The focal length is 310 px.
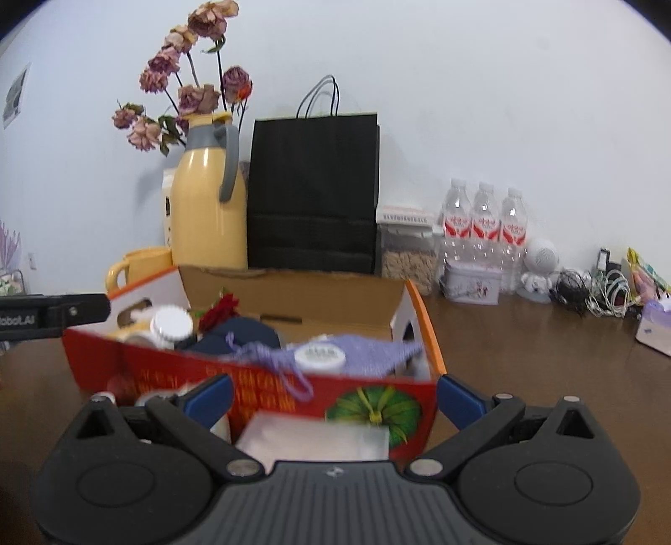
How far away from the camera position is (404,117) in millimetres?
571

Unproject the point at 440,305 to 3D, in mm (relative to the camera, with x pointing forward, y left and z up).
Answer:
(508, -176, -6)

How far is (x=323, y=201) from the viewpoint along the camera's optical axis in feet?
1.82

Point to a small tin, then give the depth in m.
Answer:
(472,283), 0.521 m

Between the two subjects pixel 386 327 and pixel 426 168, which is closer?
pixel 386 327

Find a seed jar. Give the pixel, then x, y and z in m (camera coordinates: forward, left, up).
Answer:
(405, 252), at (0.540, -0.122, 0.089)

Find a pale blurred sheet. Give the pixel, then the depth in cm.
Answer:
[315, 436], 16.6 cm

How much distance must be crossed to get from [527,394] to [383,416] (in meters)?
0.19

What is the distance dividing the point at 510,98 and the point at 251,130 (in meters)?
0.60

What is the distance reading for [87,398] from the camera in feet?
0.71

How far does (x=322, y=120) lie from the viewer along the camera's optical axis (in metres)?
0.51

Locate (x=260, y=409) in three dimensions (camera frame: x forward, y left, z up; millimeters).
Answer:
(189, 49, -69)

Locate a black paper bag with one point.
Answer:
[313,193]

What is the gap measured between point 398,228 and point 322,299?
8.07 inches

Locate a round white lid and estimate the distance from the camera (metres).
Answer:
(321, 356), 0.244 metres

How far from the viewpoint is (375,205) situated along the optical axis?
0.54 metres

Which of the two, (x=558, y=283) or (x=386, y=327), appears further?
(x=558, y=283)

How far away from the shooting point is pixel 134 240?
2.625 feet

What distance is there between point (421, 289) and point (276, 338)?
0.32m

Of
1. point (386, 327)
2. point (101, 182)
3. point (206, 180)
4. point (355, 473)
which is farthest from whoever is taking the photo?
point (101, 182)

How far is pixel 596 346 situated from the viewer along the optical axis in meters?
0.36

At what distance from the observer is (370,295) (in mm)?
391
